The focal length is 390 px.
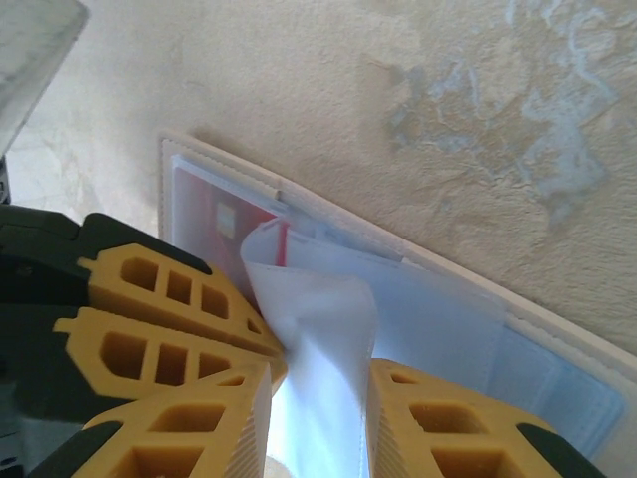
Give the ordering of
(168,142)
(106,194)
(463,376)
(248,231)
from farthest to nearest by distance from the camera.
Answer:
(106,194)
(168,142)
(248,231)
(463,376)

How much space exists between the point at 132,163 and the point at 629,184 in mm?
180

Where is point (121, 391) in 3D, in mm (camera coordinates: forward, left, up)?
(82, 41, -32)

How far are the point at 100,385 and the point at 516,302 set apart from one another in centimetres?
8.7

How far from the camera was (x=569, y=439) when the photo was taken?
0.079 meters

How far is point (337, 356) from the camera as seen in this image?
111 millimetres

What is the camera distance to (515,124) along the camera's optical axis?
2.87 inches

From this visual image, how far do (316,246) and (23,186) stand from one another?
325mm

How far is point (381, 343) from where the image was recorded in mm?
103

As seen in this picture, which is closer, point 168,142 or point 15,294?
point 15,294

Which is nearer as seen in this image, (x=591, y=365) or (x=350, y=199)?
(x=591, y=365)

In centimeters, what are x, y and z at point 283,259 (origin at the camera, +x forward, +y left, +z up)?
(12.3, 1.1, -0.6)

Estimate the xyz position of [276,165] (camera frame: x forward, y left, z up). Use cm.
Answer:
(11.7, 1.3, 2.2)

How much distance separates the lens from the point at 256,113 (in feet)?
0.384

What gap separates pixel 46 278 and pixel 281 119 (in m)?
0.072

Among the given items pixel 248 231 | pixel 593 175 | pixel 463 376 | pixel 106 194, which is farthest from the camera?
pixel 106 194

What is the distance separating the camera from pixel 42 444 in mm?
73

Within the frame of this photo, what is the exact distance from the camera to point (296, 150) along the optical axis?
4.35 inches

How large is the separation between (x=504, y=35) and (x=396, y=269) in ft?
0.176

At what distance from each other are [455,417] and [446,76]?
66 millimetres

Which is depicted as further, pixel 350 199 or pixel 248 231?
pixel 248 231

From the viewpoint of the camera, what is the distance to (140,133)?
16.7 cm

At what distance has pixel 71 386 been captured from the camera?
77 millimetres
